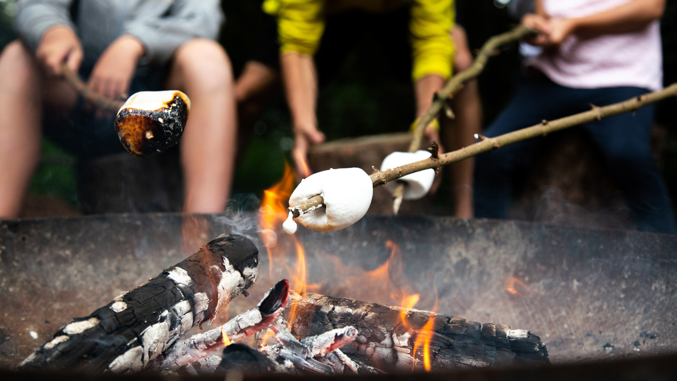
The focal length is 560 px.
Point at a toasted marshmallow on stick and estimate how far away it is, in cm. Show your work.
Pixel: (335, 197)
Edges: (283, 226), (371, 183)
Apparent span = √((371 - 283)² + (226 - 183)²) = 98 px
Physical span ≈ 5.0 cm
Depth = focal length · physical span / apparent span = 560 · 5.0 / 98 = 28.6 cm
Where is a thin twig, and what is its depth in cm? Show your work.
Pixel: (453, 90)
Edges: (392, 210), (520, 25)
Apparent span = √((520 - 392)² + (210 - 25)²) = 225 px
Physical span ≈ 18.3 cm
Depth = focal length · physical span / apparent span = 560 · 18.3 / 225 = 45.5 cm
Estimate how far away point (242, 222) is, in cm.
47.1
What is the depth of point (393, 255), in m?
0.469
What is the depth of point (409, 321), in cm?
33.0
